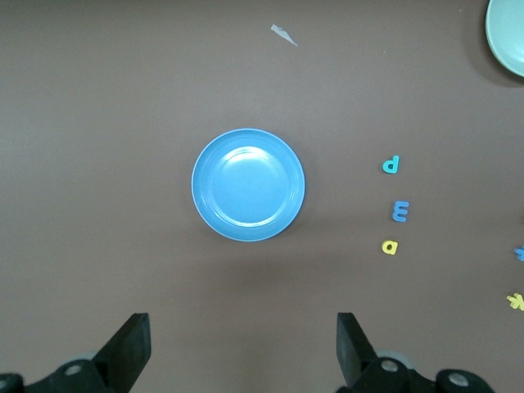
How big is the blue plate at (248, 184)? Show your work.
Physical size: about 19.6 cm
Edges: (248, 128), (248, 241)
Apparent size = 241 - 128 = 113 px
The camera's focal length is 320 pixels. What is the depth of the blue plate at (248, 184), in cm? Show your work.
Distance from the camera = focal length * physical size / apparent size = 320 * 19.6 / 113 = 55.5 cm
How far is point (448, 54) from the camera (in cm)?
53.3
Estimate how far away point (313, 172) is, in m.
0.568
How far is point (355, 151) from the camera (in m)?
0.561
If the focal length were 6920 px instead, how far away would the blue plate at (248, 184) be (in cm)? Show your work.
Distance from the camera = focal length * physical size / apparent size = 6920 * 19.6 / 113 = 1200.3 cm
